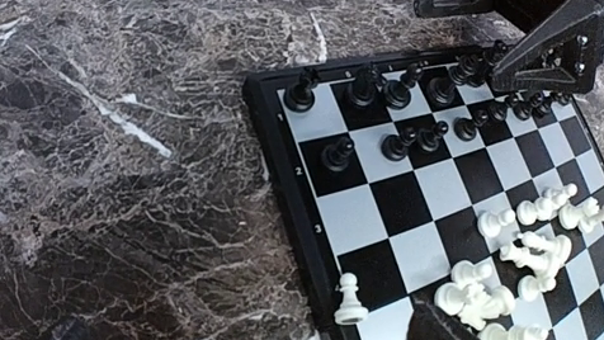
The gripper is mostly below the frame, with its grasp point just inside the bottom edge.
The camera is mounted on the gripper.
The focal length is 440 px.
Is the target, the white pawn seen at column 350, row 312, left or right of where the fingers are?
right

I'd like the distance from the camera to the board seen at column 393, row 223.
roughly 21.7 centimeters

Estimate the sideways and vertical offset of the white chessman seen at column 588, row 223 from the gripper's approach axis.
24.2 centimeters to the right; 8.4 centimeters down

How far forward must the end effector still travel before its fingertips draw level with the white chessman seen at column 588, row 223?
roughly 12.0 centimeters

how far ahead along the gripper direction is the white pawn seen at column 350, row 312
roughly 6.4 centimeters

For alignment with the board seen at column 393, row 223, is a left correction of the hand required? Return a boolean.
false

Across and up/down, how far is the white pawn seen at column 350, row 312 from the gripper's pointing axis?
4.6 centimeters to the right; 7.0 centimeters down

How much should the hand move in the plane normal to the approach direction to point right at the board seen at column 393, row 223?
7.7 centimeters to the right; 5.8 centimeters down

